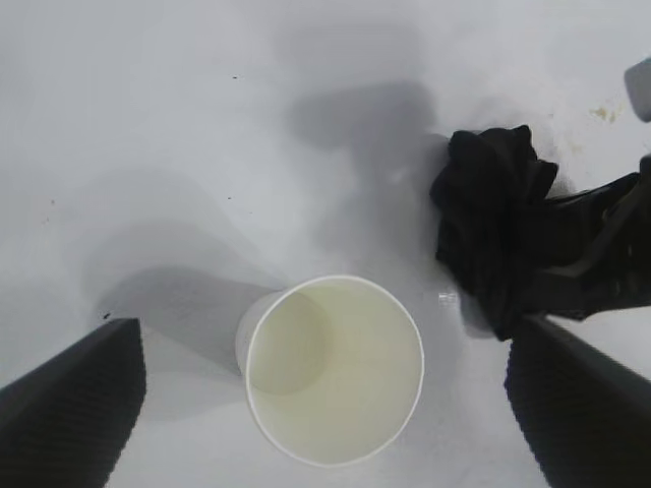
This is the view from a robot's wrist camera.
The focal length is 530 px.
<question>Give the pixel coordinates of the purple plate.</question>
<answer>Not visible</answer>
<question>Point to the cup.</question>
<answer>(336, 371)</answer>
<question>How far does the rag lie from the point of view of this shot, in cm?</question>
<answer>28</answer>
